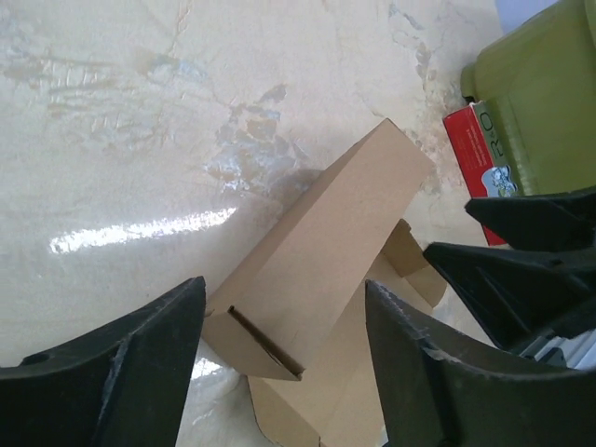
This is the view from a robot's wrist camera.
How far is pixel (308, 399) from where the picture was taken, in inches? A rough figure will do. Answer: 11 inches
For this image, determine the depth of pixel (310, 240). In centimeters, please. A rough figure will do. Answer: 20 centimeters
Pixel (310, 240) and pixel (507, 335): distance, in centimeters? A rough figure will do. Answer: 14 centimeters
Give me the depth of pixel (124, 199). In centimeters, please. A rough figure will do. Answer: 23 centimeters
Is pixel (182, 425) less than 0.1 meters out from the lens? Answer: no
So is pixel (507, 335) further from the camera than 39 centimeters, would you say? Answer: no
